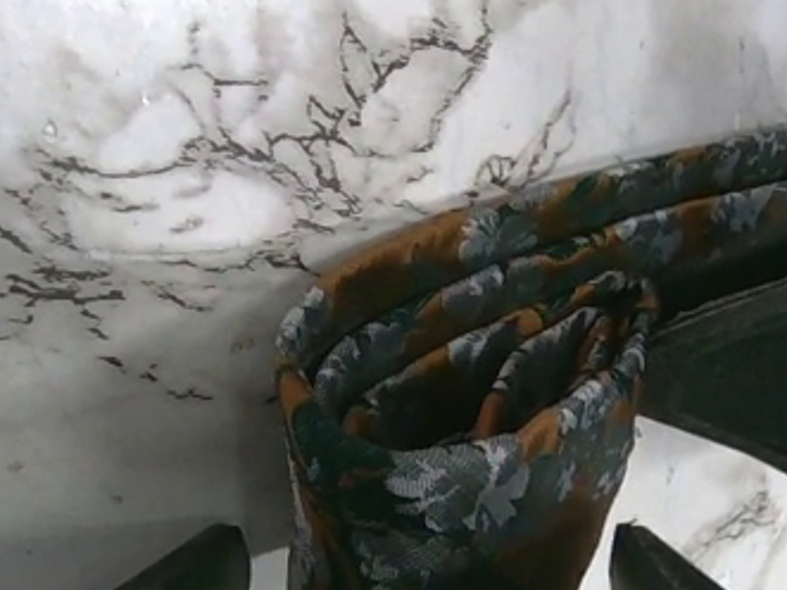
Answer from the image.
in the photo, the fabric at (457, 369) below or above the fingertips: above
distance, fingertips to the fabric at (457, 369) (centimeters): 2.9
